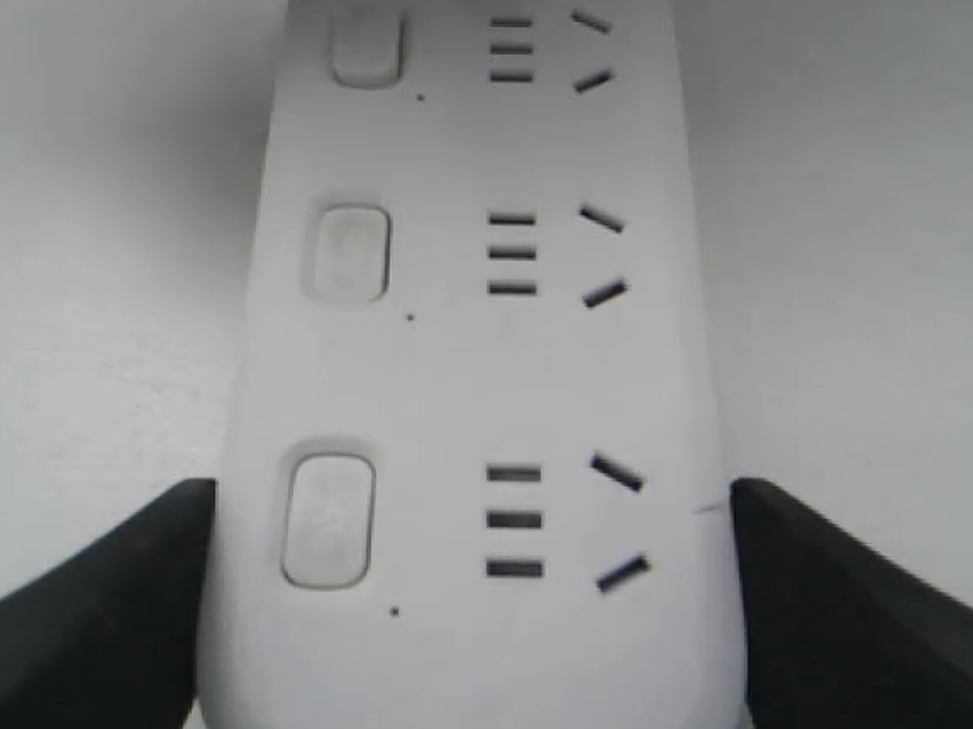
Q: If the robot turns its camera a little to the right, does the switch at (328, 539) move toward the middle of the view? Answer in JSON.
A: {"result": "no"}
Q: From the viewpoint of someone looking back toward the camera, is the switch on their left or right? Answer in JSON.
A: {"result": "right"}
